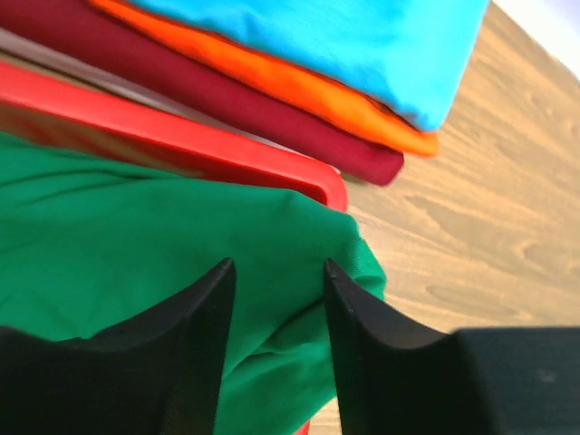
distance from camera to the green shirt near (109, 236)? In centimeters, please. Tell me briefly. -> The green shirt near (109, 236) is at a depth of 17.8 cm.
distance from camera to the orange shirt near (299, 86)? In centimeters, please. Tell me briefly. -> The orange shirt near (299, 86) is at a depth of 19.2 cm.
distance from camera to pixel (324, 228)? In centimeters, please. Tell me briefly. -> Pixel (324, 228) is at a depth of 15.5 cm.
